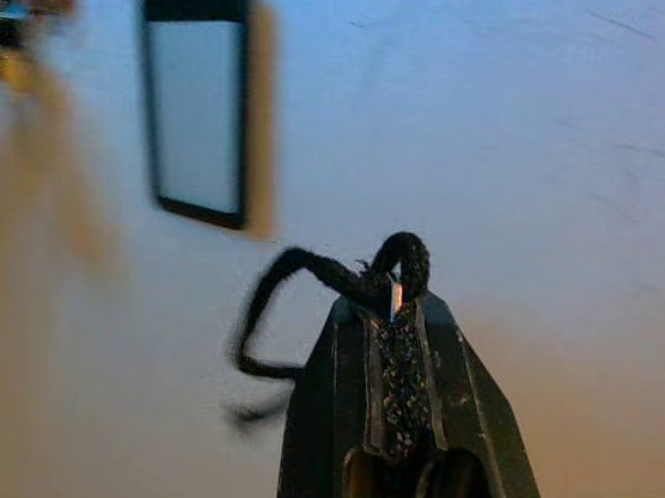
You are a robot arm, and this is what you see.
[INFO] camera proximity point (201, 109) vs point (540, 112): Point (540, 112).
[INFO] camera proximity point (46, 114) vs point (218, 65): Point (218, 65).
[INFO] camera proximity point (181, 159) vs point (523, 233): Point (523, 233).
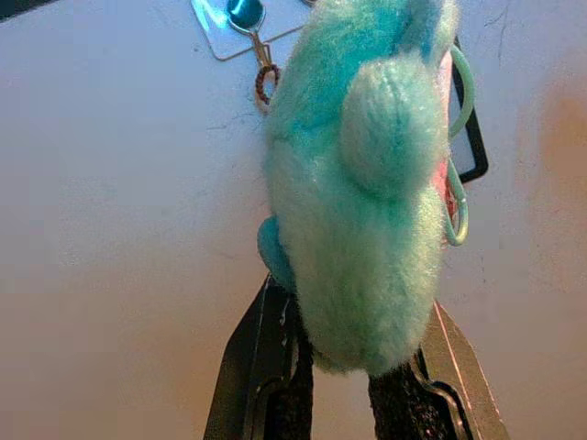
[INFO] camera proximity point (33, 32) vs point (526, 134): Point (33, 32).
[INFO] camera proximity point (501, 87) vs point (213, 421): Point (213, 421).
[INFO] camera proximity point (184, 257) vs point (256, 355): Point (256, 355).
